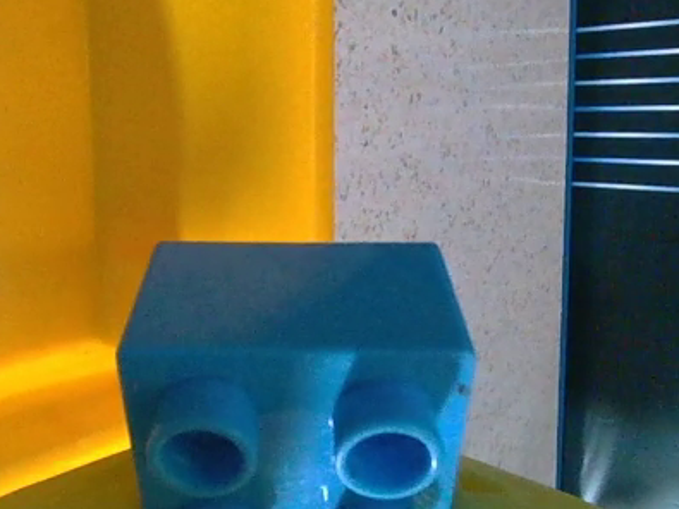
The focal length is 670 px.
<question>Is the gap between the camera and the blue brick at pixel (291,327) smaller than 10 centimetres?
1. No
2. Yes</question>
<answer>2.</answer>
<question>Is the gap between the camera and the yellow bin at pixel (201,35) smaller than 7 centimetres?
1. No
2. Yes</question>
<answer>1.</answer>
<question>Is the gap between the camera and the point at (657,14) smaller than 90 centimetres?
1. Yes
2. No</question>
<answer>1.</answer>
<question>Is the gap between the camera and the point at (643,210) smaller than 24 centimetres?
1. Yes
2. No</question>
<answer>2.</answer>
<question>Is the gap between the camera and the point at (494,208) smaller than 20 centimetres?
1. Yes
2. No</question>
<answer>2.</answer>
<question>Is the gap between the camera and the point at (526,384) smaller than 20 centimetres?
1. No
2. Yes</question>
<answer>1.</answer>
